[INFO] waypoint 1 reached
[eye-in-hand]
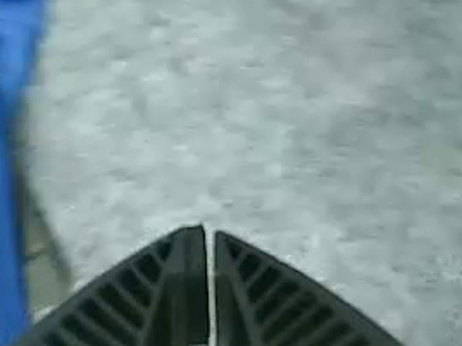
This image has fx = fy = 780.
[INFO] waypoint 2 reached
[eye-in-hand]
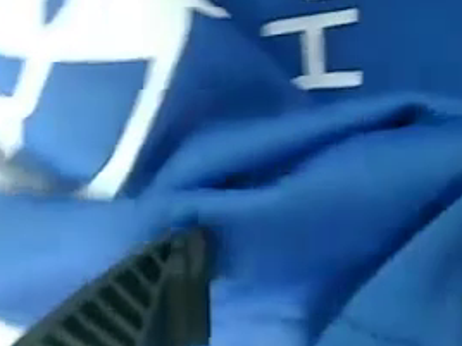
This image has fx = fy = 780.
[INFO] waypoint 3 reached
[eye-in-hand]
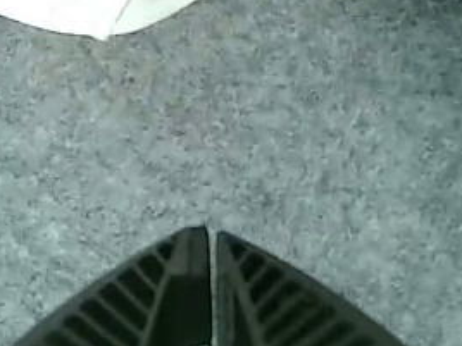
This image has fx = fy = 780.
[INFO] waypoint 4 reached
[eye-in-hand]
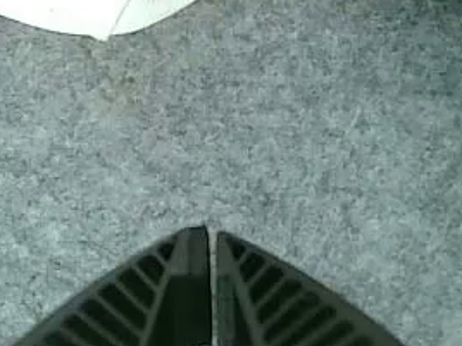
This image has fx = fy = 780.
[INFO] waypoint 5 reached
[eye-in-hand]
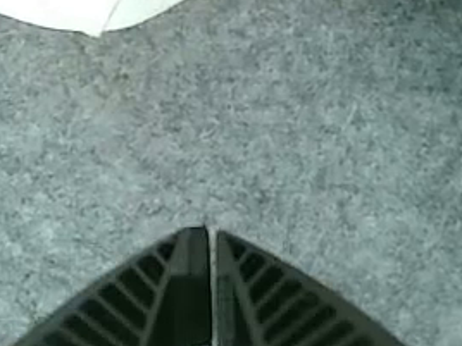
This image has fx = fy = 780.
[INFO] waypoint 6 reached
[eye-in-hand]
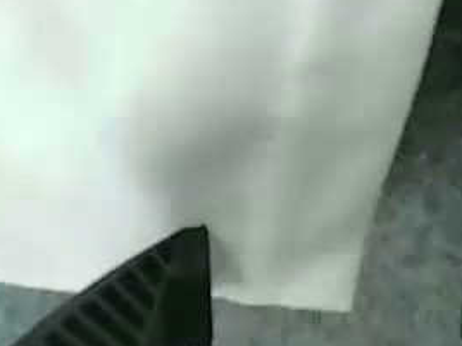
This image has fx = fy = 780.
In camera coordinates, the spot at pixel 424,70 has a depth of 5.7 inches.
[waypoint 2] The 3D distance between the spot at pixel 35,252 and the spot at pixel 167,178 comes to 1.1 inches.
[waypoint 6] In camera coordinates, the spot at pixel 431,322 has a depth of 6.3 inches.
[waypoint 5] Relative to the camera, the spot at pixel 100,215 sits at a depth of 8.9 inches.
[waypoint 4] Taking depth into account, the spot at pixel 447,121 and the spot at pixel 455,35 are 0.9 inches apart.
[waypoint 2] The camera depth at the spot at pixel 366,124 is 5.2 inches.
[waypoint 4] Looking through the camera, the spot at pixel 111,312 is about 4.3 inches away.
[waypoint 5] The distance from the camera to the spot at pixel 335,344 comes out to 4.0 inches.
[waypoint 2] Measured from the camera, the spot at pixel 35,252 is 5.7 inches away.
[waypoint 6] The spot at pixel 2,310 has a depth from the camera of 7.4 inches.
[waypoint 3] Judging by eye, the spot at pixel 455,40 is 7.8 inches from the camera.
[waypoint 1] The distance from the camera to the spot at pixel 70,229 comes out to 10.5 inches.
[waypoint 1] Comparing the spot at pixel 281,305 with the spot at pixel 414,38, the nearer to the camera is the spot at pixel 281,305.
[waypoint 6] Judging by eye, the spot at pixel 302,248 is 6.2 inches from the camera.
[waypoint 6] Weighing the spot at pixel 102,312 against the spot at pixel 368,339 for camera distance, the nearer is the spot at pixel 102,312.
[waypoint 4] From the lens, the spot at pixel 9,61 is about 8.5 inches away.
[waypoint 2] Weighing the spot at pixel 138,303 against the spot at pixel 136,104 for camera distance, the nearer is the spot at pixel 138,303.
